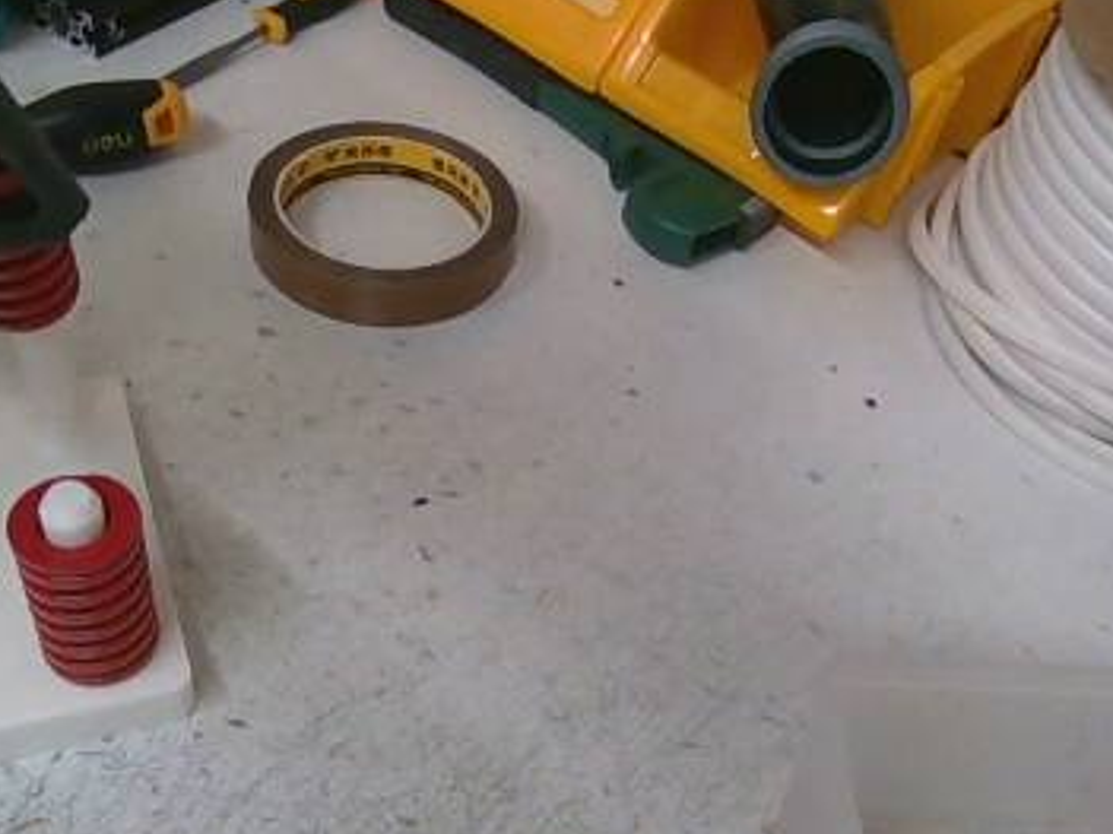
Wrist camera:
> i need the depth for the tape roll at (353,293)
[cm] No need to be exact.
about 43 centimetres
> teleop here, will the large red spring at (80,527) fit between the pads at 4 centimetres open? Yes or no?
yes
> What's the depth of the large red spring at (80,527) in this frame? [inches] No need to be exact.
about 11 inches
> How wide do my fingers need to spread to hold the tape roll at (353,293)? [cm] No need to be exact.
about 10 centimetres
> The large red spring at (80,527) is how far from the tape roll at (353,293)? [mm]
about 168 millimetres
